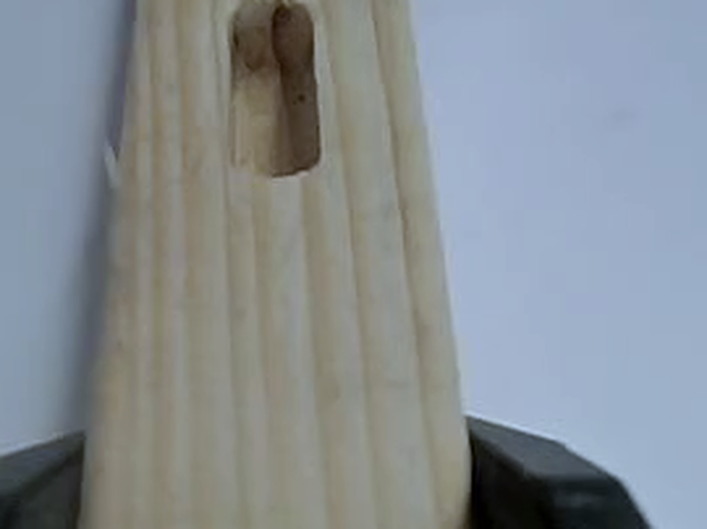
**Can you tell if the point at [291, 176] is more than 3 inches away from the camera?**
Yes.

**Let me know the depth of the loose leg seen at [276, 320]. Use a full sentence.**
The z-distance from the camera to the loose leg seen at [276, 320] is 3.5 inches.

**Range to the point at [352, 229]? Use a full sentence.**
The distance from the camera to the point at [352, 229] is 3.7 inches.

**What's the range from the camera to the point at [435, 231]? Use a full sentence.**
From the viewpoint of this photo, the point at [435, 231] is 3.7 inches away.

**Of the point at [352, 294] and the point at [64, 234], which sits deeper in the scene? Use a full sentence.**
Comparing how far the point at [352, 294] and the point at [64, 234] are from the camera, the farther is the point at [64, 234].

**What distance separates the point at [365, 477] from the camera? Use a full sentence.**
The z-distance from the camera to the point at [365, 477] is 3.1 inches.

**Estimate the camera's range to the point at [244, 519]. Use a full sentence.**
The point at [244, 519] appears at a camera distance of 3.0 inches.

